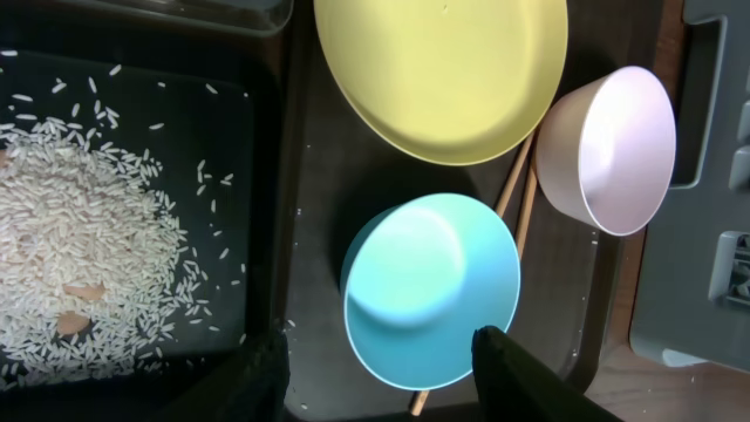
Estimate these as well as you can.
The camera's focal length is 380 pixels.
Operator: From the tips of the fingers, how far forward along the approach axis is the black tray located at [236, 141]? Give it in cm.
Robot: 14.1
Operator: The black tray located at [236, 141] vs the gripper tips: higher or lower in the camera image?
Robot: higher
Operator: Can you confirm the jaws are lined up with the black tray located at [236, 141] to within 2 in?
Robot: no
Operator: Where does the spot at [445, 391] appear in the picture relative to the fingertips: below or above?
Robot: below
